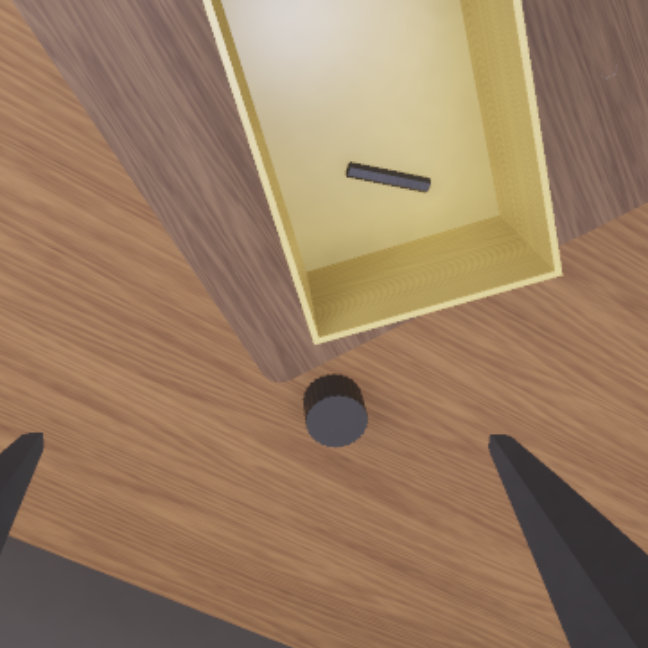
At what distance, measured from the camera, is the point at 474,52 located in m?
0.365

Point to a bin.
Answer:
[392, 92]

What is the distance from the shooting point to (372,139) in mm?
389

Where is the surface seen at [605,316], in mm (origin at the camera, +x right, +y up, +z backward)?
(171, 5, -458)

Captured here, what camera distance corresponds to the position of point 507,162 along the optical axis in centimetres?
36.8

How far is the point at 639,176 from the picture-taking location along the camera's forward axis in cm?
41.8

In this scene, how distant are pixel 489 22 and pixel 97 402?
315 millimetres

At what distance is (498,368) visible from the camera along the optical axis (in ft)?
1.538

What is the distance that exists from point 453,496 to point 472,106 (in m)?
0.266

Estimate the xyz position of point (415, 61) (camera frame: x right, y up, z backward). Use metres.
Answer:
(0.047, 0.136, -0.373)

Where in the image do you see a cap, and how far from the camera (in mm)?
[334,410], 442 mm

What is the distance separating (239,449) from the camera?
48.0cm

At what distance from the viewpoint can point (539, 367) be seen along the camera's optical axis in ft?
1.545

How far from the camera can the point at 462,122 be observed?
0.390 m
